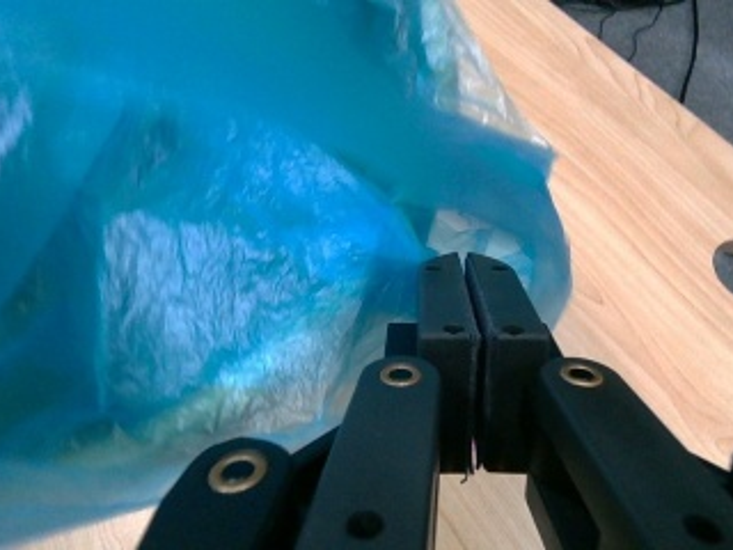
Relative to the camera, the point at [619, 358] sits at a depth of 28.9 centimeters.
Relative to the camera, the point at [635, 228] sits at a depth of 33.3 centimeters.
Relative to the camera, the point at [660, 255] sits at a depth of 32.2 centimeters.
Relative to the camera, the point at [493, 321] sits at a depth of 7.9 centimeters.
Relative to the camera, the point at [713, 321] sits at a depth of 29.8 centimeters.
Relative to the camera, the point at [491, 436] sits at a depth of 7.7 centimeters.
